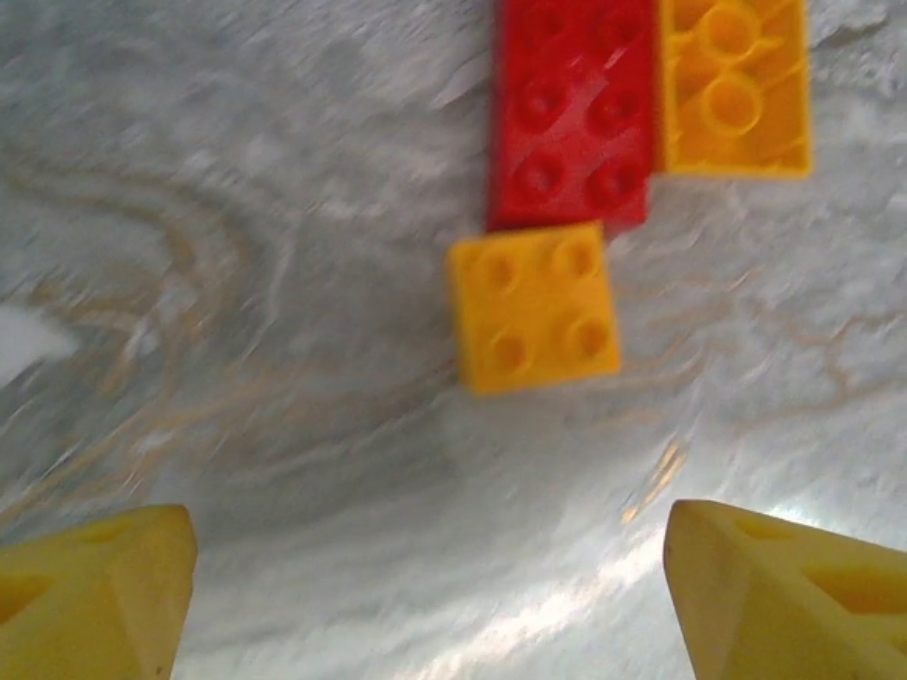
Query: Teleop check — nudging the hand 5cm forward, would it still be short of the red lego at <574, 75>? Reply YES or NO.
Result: YES.
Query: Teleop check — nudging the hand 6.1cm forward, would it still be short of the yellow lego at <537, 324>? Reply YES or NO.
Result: NO.
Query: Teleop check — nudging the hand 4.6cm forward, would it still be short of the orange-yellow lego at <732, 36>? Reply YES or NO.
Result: YES.
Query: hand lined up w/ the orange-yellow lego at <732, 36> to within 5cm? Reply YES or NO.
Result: NO.
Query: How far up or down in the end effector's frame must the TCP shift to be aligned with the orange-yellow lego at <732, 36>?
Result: 6.9cm up.
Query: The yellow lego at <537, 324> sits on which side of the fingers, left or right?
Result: Right.
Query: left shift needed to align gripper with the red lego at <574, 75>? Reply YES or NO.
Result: NO.
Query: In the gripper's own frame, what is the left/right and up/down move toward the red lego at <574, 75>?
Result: 3.1cm right, 6.1cm up.
